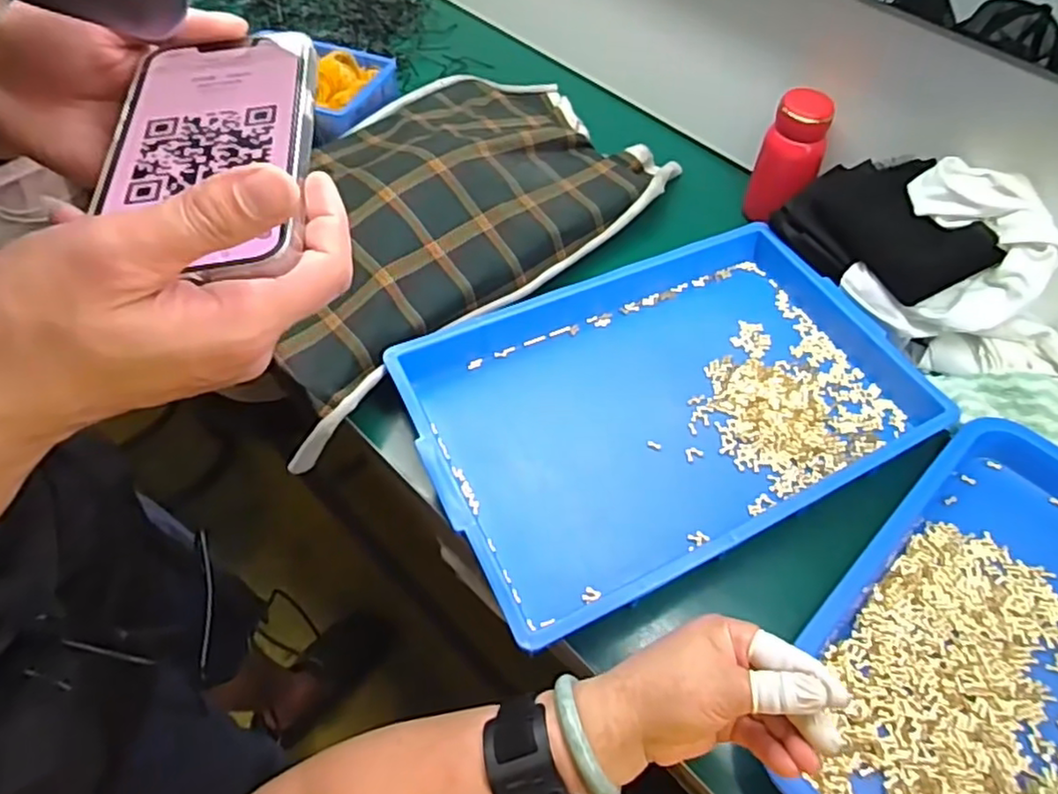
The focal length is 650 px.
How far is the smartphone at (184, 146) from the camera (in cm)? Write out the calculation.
Opposite edges: (203, 45), (203, 283)
Physical size across the line of sight ≈ 9.3 cm
Size in the image = 283 - 45 = 238 px
Distance = focal length · physical size / size in the image = 650 · 9.3 / 238 = 25.4 cm
